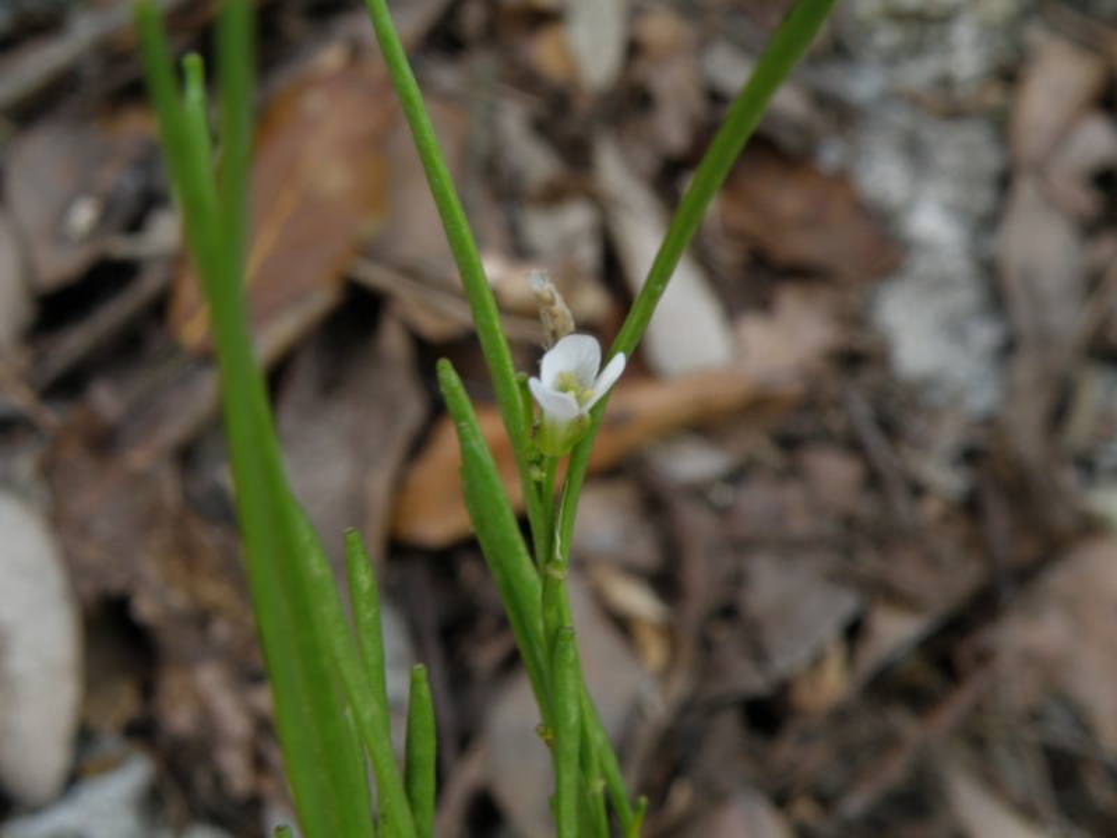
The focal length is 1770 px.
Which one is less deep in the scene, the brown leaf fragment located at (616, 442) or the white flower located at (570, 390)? white flower
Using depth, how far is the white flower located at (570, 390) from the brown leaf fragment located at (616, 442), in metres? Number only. 0.087
